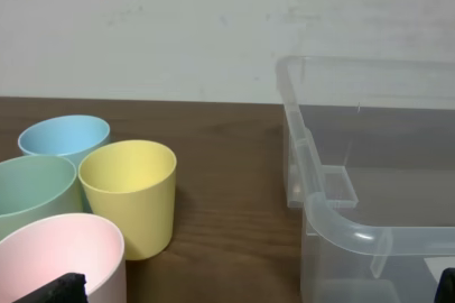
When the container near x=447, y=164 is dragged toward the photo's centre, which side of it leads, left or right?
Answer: Left
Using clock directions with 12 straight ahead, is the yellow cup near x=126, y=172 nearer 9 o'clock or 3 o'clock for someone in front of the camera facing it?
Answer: 3 o'clock
